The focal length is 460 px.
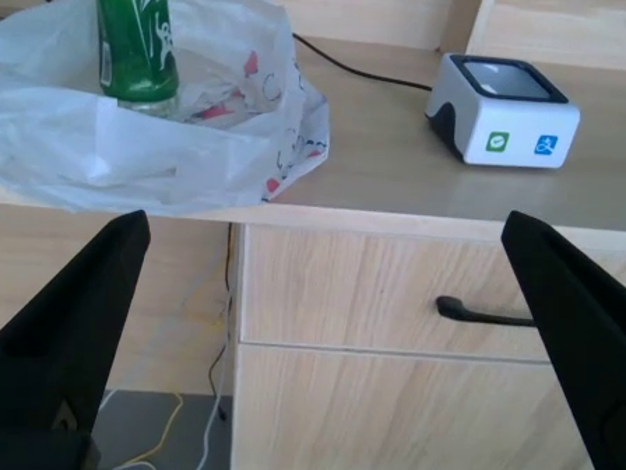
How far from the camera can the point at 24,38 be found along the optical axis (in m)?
0.280

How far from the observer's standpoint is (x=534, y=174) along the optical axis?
1.239 ft

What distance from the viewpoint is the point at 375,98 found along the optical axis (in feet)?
1.626

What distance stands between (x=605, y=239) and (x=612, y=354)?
271mm

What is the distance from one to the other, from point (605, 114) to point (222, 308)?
737mm

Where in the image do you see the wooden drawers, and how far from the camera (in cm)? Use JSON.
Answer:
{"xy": [408, 293], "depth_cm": 35.0}

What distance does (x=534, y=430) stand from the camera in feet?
1.535

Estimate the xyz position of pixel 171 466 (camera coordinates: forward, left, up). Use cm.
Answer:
(101.2, 32.4, -52.8)

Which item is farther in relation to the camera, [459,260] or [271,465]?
[271,465]

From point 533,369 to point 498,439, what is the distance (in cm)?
11.2

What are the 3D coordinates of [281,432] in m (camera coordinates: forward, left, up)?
(0.455, 0.032, -0.200)

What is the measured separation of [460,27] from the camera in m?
0.657

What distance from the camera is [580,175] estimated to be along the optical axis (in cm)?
38.7

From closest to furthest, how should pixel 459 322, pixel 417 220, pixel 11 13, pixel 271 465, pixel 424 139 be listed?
pixel 417 220
pixel 459 322
pixel 424 139
pixel 271 465
pixel 11 13

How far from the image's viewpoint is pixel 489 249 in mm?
325

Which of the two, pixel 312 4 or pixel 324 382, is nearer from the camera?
pixel 324 382

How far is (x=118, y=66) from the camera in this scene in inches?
14.32

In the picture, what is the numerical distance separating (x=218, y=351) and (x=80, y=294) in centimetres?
100.2
